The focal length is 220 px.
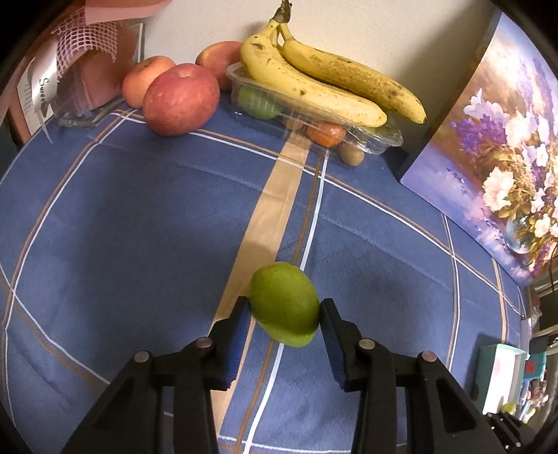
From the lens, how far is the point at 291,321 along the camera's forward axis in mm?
99

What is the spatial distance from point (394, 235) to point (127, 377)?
22.6cm

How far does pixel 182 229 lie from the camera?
0.138 metres

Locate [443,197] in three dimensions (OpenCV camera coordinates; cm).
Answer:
(22.4, -6.6, 22.8)

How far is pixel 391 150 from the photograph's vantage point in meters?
0.267

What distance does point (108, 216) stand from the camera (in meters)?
0.124

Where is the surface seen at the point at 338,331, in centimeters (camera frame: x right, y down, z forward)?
(2.3, 3.5, 8.1)

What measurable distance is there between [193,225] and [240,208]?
0.124 ft

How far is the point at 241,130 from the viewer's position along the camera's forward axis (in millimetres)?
194

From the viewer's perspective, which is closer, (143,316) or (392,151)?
(143,316)

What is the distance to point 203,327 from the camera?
117mm

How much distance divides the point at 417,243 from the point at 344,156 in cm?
12.3

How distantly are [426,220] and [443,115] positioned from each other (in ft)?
0.438

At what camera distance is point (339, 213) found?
0.181 metres

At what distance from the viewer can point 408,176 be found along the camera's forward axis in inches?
8.87

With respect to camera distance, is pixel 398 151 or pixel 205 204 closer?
pixel 205 204

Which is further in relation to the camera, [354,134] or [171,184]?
[354,134]

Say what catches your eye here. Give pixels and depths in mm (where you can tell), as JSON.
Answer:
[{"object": "flower painting", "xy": [505, 174]}, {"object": "blue checked tablecloth", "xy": [140, 226], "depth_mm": 129}, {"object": "green oval fruit", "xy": [279, 297], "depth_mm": 101}]
